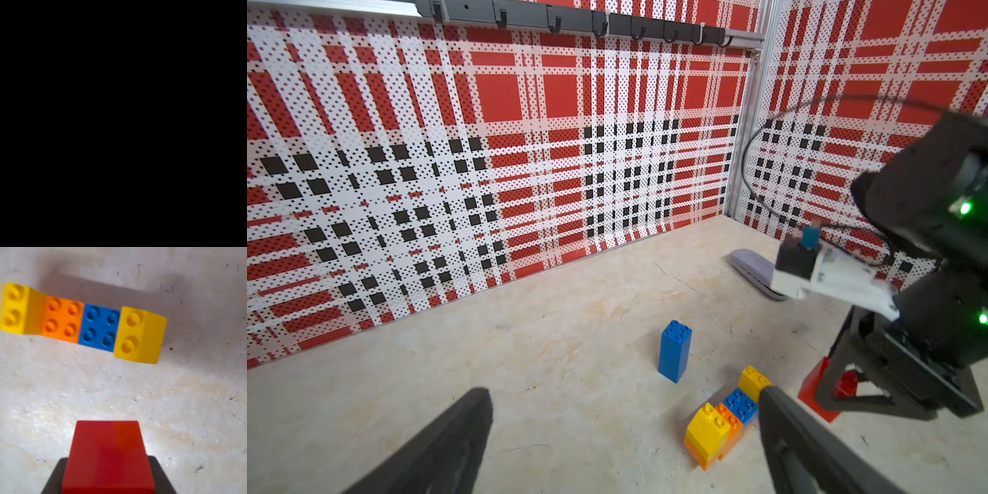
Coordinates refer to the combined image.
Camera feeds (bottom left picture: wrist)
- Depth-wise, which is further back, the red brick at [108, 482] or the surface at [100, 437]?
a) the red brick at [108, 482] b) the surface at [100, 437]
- b
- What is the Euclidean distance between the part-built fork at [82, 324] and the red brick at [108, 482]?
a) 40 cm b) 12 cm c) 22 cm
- b
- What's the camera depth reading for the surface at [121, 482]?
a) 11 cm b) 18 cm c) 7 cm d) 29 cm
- c
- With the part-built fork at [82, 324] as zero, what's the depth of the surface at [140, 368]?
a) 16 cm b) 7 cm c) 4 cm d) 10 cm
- c
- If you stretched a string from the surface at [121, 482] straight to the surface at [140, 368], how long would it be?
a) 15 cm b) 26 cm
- a
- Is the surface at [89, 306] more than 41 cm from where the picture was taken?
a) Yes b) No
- b
